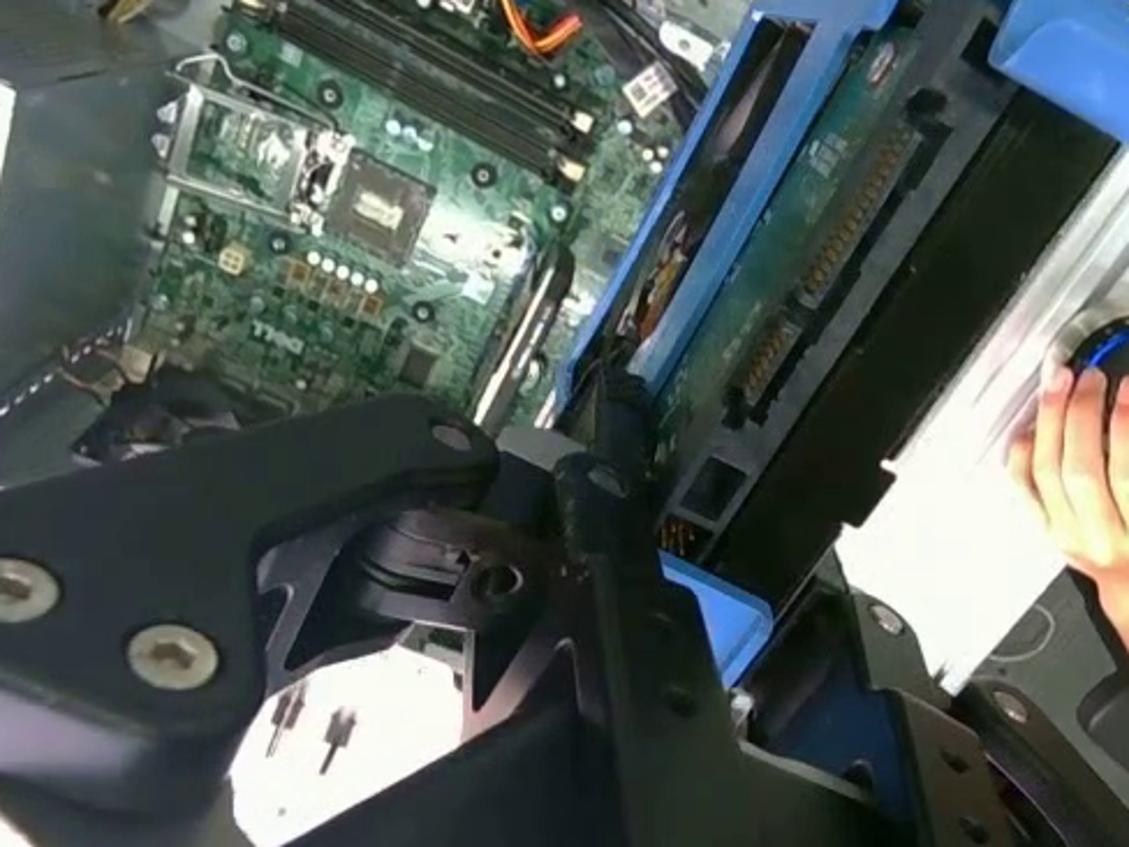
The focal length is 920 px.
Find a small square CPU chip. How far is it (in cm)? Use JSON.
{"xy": [378, 209], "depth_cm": 43.3}
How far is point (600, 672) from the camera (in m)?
0.081
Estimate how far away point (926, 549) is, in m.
0.564
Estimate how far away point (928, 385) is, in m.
0.113
